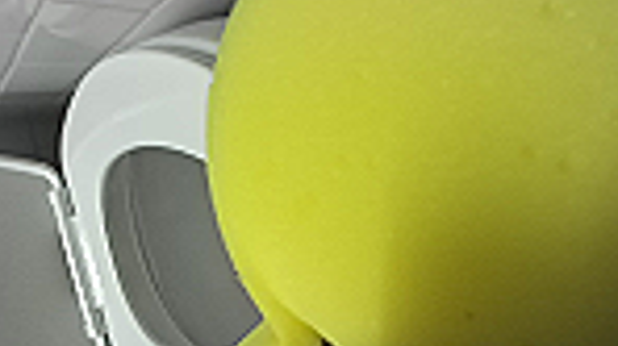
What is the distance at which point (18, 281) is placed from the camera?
0.445 m

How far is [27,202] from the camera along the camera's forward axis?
1.519ft

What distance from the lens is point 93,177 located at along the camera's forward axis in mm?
409

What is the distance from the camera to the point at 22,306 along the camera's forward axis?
443 mm

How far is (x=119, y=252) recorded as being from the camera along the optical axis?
0.435m

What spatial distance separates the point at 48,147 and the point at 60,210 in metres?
0.270

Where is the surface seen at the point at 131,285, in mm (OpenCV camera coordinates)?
(-217, 138, 434)

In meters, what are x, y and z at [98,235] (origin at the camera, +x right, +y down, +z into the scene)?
(-0.256, 0.076, 0.433)

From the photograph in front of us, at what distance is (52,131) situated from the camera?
2.204 feet

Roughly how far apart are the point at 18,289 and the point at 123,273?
0.142m

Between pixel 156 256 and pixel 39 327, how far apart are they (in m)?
0.177

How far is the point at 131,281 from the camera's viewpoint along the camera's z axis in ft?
1.432

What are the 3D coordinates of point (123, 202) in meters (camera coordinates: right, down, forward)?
(-0.225, 0.035, 0.434)

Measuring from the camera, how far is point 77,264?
465mm

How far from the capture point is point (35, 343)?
1.449 feet

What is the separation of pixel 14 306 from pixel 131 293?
0.509 ft
